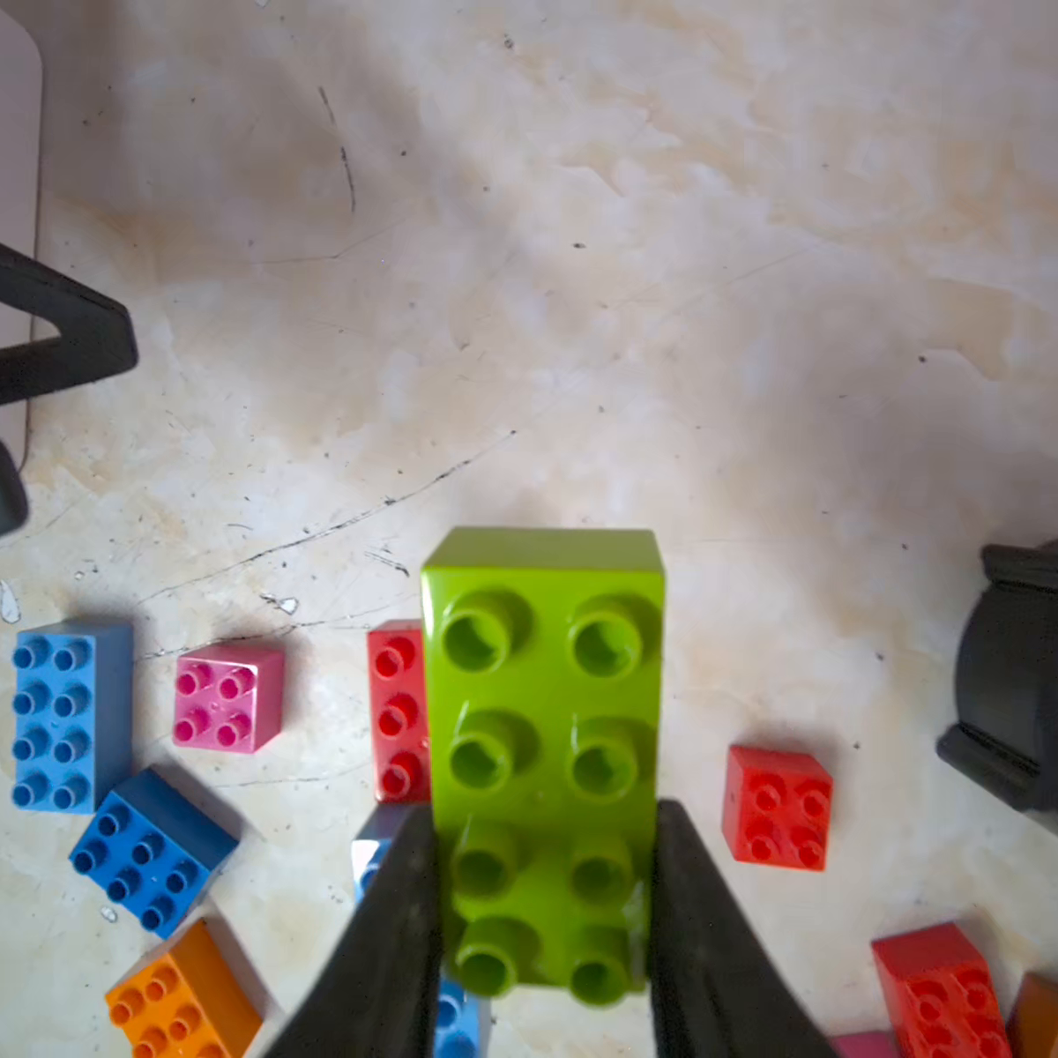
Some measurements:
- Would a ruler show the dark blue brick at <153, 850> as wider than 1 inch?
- Yep
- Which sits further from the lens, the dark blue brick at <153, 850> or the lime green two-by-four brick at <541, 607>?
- The dark blue brick
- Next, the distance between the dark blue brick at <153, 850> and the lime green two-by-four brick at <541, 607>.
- 8.9 inches
